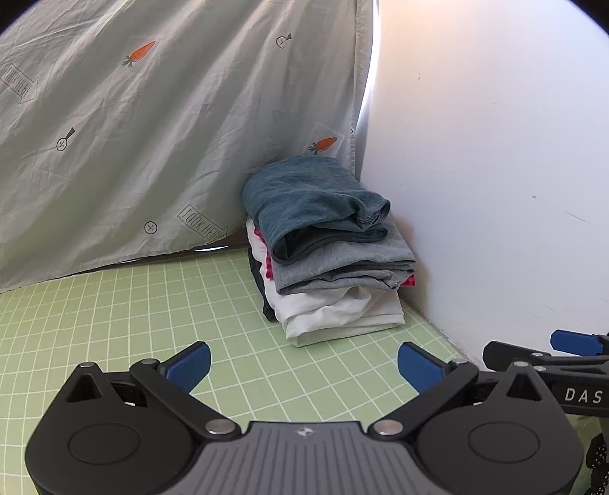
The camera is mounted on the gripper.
camera distance: the spot at pixel x=290, y=137 less than the white wall at x=495, y=171? Write 1 for yes and 0 for no.
Answer: 0
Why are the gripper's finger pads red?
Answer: They aren't red; they're blue.
How far is the hanging printed sheet at x=152, y=133 located from the green grid mat at x=152, y=324 (mm)?
Answer: Somewhere around 322 mm.
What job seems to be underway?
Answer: The gripper seems to be folding or stacking clothes.
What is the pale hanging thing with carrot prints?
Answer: It is a printed cloth sheet or curtain.
Taking 800 mm as the threshold, is the spot at pixel x=269, y=277 beyond it from the camera? Write 1 for yes and 0 for no.
Answer: 0
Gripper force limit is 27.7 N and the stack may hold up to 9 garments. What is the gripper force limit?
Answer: The gripper force limit is 27.7 N.
